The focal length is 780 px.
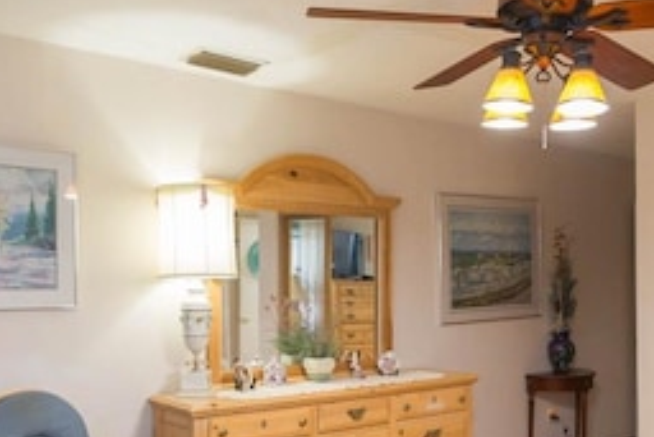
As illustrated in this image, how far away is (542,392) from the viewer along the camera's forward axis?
527cm

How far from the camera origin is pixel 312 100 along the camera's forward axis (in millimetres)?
4431

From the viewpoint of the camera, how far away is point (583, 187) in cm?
580

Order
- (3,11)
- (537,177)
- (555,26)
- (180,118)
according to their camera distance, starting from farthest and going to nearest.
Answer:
1. (537,177)
2. (180,118)
3. (3,11)
4. (555,26)

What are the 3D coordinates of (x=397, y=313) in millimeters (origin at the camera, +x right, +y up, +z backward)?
(434, -577, -4664)

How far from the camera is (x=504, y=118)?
7.91 ft

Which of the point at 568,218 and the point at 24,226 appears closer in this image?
the point at 24,226

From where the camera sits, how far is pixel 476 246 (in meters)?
5.09

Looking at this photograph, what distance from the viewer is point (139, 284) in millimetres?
3773

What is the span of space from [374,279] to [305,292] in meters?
0.49

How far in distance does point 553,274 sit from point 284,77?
260cm

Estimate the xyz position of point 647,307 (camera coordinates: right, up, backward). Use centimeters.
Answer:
(178, -50, -416)

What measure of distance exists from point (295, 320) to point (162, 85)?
1.36 meters

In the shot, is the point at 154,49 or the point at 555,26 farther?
the point at 154,49

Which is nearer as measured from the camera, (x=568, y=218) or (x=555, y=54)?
(x=555, y=54)

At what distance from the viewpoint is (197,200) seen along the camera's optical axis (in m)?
3.67

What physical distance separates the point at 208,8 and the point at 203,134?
3.25ft

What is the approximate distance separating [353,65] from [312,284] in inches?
48.1

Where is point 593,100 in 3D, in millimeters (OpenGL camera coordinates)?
(771, 333, -2229)

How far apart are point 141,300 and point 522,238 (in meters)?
2.76

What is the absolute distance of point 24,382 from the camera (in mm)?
3402

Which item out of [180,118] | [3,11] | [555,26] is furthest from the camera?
[180,118]

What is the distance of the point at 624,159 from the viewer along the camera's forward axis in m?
6.10
